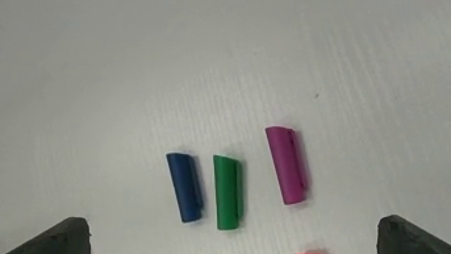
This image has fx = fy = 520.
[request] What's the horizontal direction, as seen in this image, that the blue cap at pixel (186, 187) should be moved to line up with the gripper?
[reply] right
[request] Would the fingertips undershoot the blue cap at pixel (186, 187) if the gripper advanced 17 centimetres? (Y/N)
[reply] N
